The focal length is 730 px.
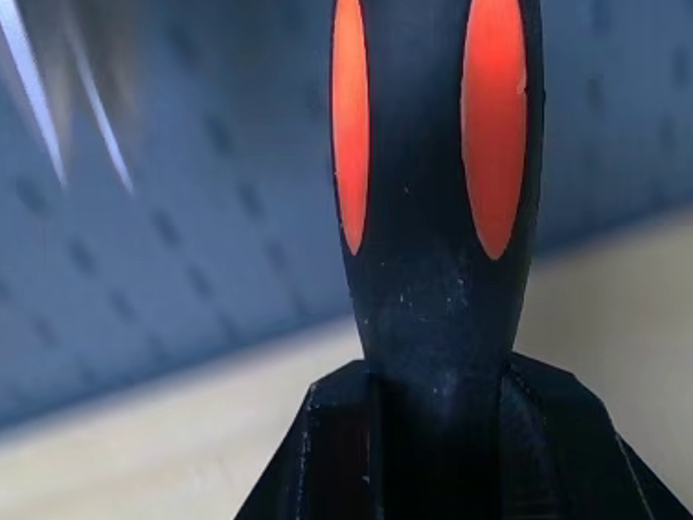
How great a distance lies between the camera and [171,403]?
24.6cm

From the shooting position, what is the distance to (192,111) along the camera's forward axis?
0.205m

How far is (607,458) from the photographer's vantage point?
0.071 metres

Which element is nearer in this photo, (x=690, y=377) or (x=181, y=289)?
(x=690, y=377)

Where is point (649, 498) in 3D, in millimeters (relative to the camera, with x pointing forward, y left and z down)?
(68, -30, 23)

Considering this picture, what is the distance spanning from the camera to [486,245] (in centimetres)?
8.4

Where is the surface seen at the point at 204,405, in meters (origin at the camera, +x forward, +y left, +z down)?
(0.244, 0.048, 0.050)

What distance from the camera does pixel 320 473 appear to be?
7.1 cm

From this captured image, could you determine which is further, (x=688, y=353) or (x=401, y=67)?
(x=688, y=353)

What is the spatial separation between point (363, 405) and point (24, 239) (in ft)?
0.569

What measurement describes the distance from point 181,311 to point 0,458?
0.080 metres

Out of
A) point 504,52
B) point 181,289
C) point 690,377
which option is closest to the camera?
point 504,52

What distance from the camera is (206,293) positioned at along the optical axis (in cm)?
25.5

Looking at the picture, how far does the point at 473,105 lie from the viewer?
8.2 centimetres

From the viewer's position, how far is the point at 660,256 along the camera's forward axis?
0.800 feet

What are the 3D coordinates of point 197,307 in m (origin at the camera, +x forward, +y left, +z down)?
(0.258, 0.053, 0.017)

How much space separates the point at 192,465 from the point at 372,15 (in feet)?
0.602

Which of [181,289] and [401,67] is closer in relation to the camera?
[401,67]

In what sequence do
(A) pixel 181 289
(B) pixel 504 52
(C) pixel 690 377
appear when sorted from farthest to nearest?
(A) pixel 181 289 > (C) pixel 690 377 > (B) pixel 504 52

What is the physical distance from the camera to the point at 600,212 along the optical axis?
0.257 metres

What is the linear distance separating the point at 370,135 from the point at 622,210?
0.194m

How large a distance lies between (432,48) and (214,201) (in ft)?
0.519
